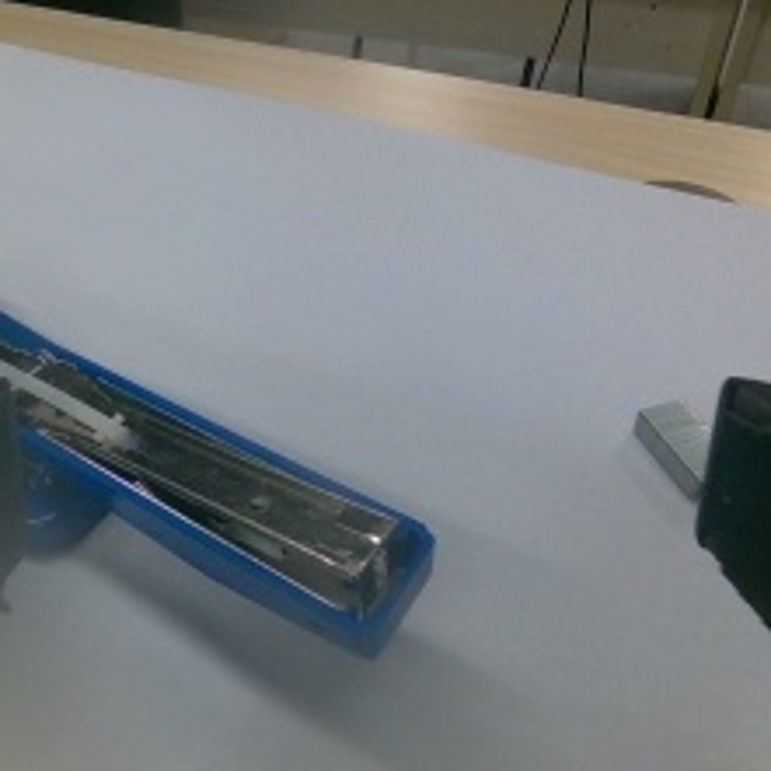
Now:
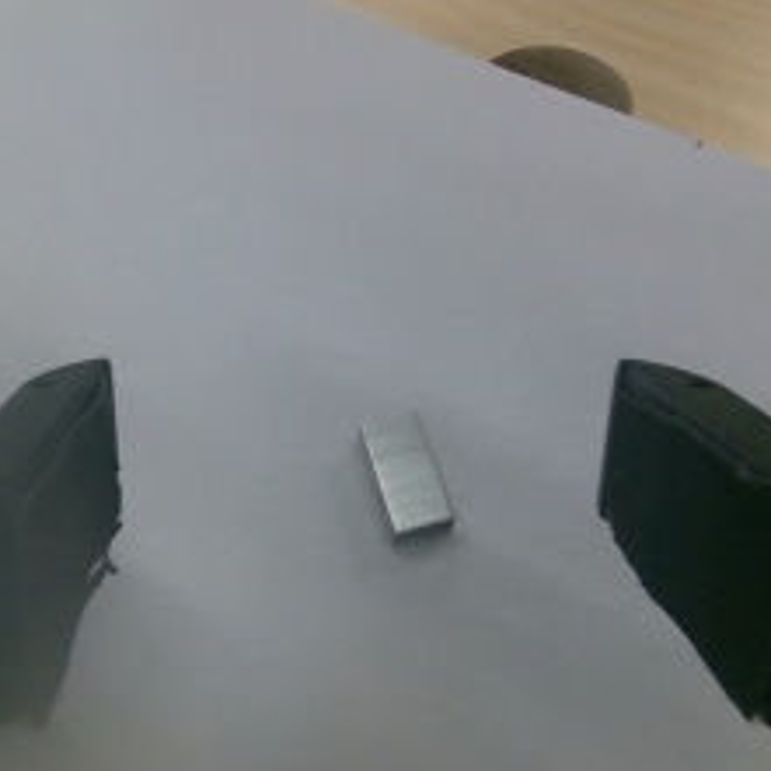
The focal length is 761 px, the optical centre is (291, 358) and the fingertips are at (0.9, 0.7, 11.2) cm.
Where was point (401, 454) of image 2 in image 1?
[681, 427]
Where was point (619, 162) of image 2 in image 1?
[769, 240]
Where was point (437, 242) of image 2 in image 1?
[652, 295]
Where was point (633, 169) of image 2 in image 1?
out of view
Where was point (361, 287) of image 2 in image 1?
[599, 325]
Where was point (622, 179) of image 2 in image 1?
out of view
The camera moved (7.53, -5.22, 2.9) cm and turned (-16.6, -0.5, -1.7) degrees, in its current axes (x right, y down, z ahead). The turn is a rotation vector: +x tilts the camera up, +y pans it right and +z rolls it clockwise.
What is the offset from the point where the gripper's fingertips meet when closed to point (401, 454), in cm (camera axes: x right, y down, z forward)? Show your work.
Match in image 1: (681, 427)
Lens distortion: small
Corrected for the turn = (681, 427) rotated by (16.6, 0.5, 1.7) degrees = (696, 216)
Parallax in x = 696 − 401 = 295 px
Pixels from centre = 696 − 291 = 405 px
Depth = (focal length × move right − pixels from centre × move ahead) / parallax = (761 × 7.53 − 405 × 2.9) / 295 = (5730.33 − 1174.5) / 295 = 4555.83 / 295 = 15.4 cm
Right of the camera = (x − centre x) × depth / focal length = (401 − 291) × 15.4 / 761 = 2.2 cm
Down from the camera = (y − centre y) × depth / focal length = (454 − 358) × 15.4 / 761 = 1.9 cm
From the fingertips = (right, down, depth) − fingertips = (2.2, 1.9, 15.4) − (0.9, 0.7, 11.2) = (1.3, 1.2, 4.2) cm
Would the fingertips close on that exact spot? no
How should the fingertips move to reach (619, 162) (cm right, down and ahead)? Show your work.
Match in image 1: (769, 240)
Lens distortion: small
Corrected for the turn = (769, 240) rotated by (16.6, 0.5, 1.7) degrees = (830, 12)
Parallax in x = 830 − 619 = 211 px
Pixels from centre = 830 − 291 = 539 px
Depth = (focal length × move right − pixels from centre × move ahead) / parallax = (761 × 7.53 − 539 × 2.9) / 211 = (5730.33 − 1563.1) / 211 = 4167.23 / 211 = 19.7 cm
Right of the camera = (x − centre x) × depth / focal length = (619 − 291) × 19.7 / 761 = 8.5 cm
Down from the camera = (y − centre y) × depth / focal length = (162 − 358) × 19.7 / 761 = -5.1 cm
From the fingertips = (right, down, depth) − fingertips = (8.5, -5.1, 19.7) − (0.9, 0.7, 11.2) = (7.6, -5.8, 8.5) cm
Would the fingertips close on that exact spot? no
